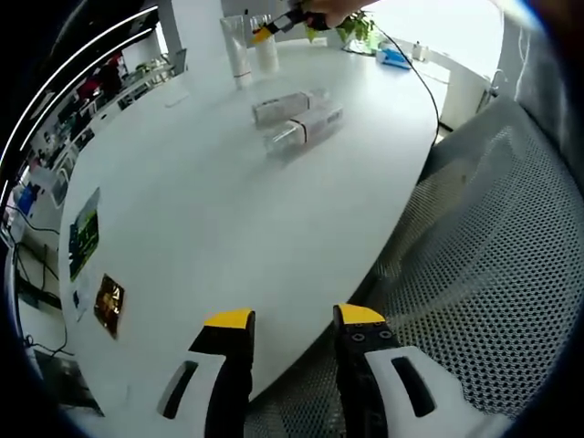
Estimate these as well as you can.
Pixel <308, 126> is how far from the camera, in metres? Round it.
0.20 m
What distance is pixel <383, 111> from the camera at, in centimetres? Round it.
27 cm
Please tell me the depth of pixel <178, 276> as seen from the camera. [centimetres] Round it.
14 cm
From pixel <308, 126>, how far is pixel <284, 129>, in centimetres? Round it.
3 cm
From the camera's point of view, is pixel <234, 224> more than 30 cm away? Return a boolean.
false
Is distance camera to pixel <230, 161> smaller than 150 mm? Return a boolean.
false
